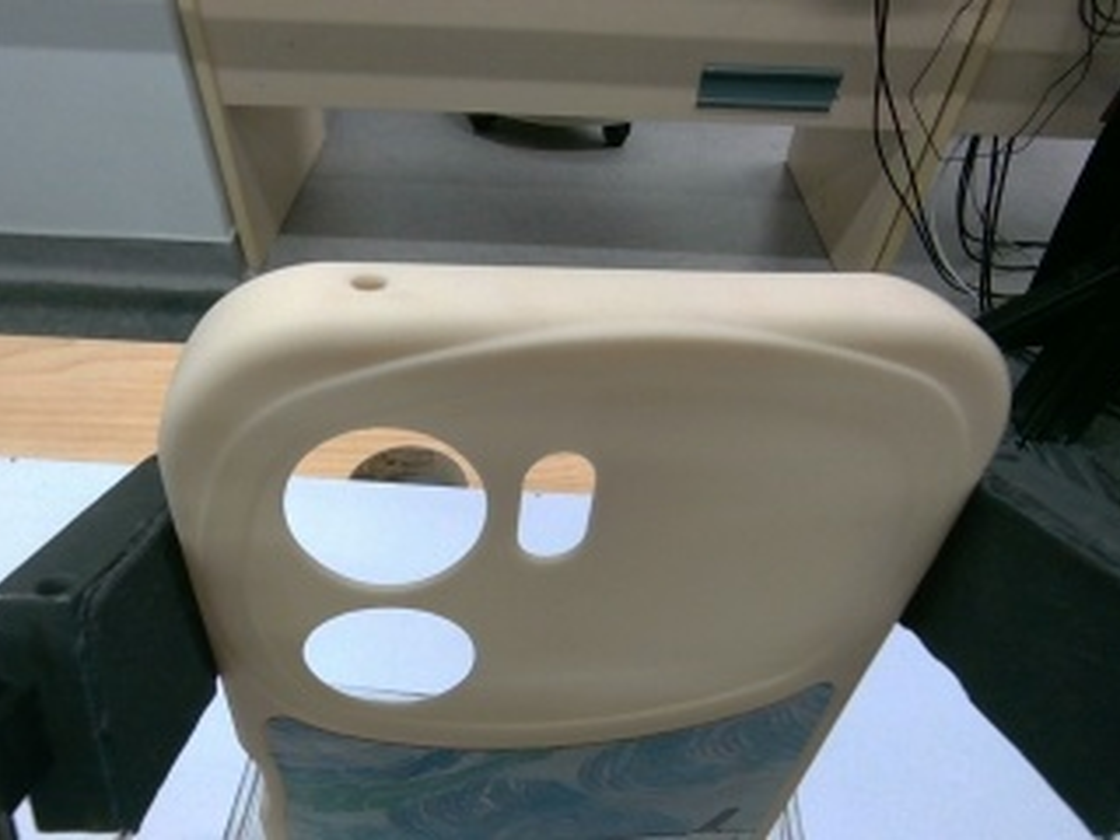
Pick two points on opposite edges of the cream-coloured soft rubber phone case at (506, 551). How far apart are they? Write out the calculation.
Real span ≈ 7.5 cm
Edge pixels: (187, 551), (932, 551)
Apparent span = 932 − 187 = 745 px
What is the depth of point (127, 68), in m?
1.20
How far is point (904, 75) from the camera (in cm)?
114.8
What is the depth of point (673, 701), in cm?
8.5
